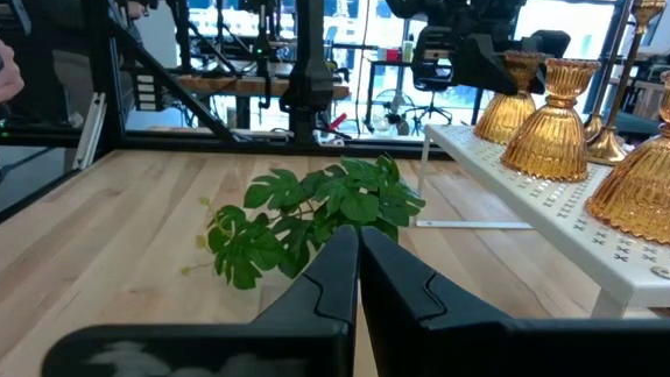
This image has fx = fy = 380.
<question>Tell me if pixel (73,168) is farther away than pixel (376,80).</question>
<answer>No.</answer>
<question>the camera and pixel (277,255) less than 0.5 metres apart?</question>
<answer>Yes.</answer>
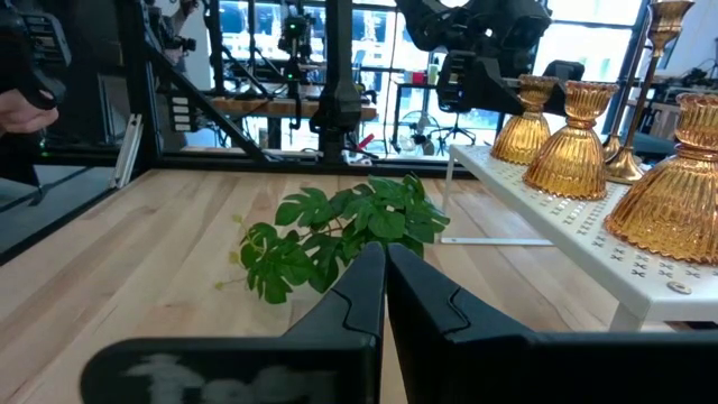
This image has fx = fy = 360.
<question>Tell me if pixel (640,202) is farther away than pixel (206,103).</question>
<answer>No.</answer>
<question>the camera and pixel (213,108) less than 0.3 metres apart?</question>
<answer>No.</answer>
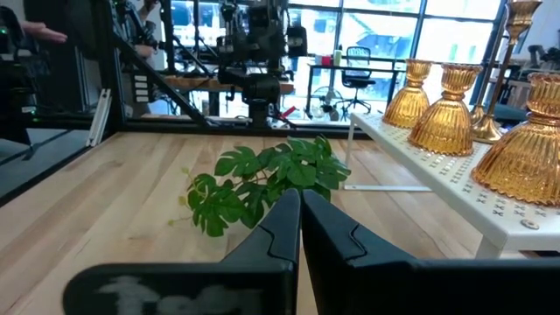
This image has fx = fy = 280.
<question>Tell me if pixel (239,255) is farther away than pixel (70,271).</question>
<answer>No.</answer>
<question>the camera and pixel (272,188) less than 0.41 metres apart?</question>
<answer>Yes.</answer>
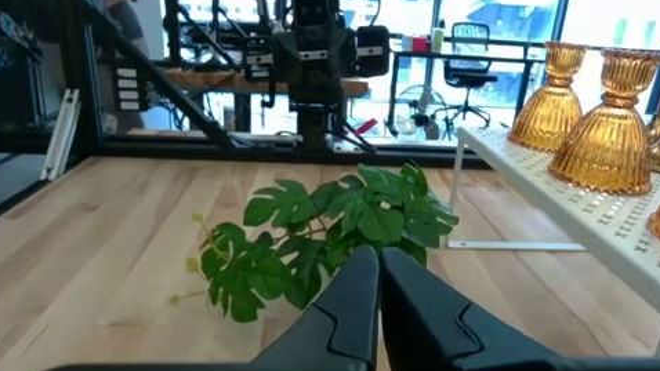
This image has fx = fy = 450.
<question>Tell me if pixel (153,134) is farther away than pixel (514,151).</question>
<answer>Yes.</answer>
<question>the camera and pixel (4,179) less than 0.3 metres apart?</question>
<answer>No.</answer>
